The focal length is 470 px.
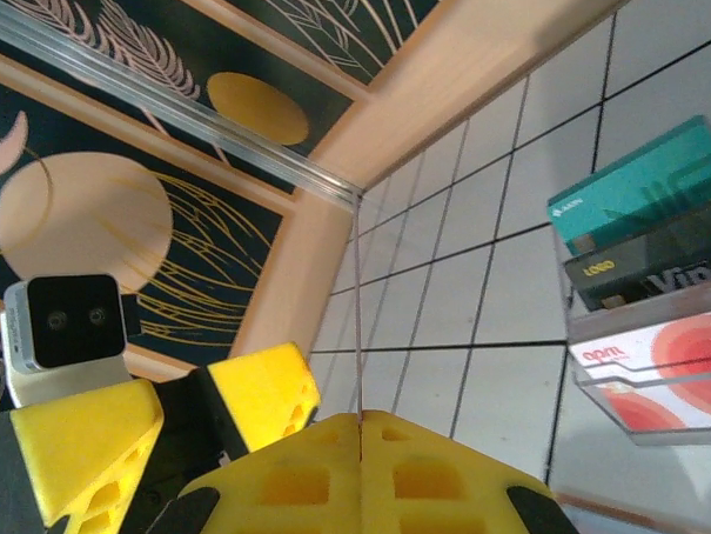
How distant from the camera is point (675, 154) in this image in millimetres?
211

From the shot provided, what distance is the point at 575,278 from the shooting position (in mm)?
252

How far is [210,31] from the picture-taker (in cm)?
63.3

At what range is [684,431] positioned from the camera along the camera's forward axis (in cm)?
22.0

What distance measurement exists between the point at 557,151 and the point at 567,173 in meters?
0.032

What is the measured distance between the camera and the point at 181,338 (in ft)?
2.498

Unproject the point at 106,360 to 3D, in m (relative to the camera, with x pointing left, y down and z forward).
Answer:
(0.117, 0.044, 0.214)

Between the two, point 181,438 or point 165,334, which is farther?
point 165,334

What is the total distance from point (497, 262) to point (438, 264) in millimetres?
98

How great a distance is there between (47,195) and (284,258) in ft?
1.290

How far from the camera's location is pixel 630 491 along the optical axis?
0.771ft

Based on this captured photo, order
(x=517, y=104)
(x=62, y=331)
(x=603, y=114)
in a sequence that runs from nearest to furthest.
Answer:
(x=62, y=331) < (x=603, y=114) < (x=517, y=104)

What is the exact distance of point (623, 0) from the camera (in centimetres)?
39.9

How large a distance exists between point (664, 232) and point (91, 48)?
85.8 centimetres

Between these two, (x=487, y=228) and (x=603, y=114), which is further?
(x=487, y=228)

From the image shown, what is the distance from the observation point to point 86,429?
0.421 ft

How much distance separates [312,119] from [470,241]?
1.334 feet

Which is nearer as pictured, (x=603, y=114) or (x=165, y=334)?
(x=603, y=114)

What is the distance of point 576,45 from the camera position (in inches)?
17.07

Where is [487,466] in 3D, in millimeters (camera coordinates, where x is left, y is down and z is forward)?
(-19, 29, 68)

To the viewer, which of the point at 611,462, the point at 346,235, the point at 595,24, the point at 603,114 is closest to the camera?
the point at 611,462

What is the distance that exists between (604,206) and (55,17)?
0.830m

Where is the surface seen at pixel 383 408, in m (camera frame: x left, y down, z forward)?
(-0.029, 0.148, 0.484)
